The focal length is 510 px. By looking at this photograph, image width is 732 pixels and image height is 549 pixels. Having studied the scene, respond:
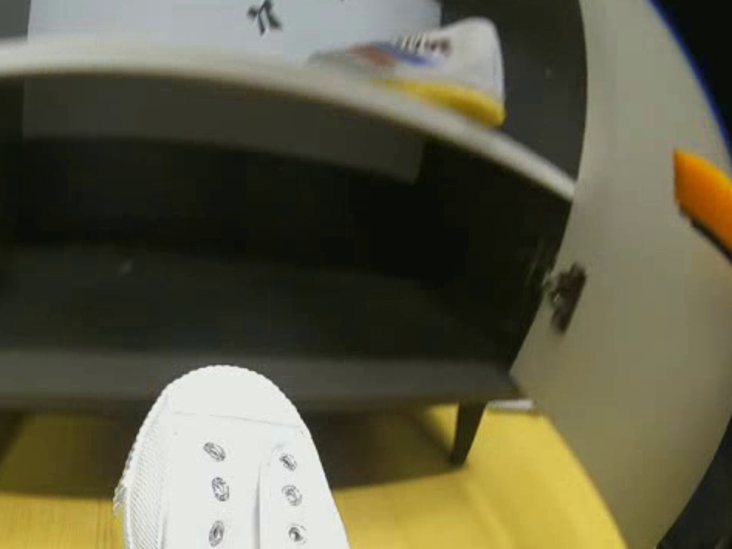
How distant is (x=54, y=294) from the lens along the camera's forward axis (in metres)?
0.311

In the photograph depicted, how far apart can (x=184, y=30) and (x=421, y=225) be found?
365 mm

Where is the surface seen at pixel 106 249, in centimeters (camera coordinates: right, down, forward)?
(-23.8, -3.2, 41.5)

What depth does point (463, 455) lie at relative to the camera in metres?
0.435

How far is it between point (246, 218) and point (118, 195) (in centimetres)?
13.3

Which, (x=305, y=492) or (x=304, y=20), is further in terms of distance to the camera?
(x=304, y=20)

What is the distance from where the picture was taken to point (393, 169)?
554 millimetres

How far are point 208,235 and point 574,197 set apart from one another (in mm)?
359

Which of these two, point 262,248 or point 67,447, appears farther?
point 262,248

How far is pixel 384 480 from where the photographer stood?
38.4cm

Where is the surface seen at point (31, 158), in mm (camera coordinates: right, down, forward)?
(-279, -130, 354)

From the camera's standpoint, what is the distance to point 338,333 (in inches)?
15.17

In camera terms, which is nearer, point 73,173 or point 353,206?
point 73,173

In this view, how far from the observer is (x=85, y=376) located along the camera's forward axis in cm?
23.5

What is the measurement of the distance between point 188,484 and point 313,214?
42.5cm

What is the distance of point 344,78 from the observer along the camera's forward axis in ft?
0.675

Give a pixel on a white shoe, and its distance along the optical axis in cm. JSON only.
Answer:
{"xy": [249, 494], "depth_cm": 14.0}

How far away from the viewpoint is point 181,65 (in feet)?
0.531
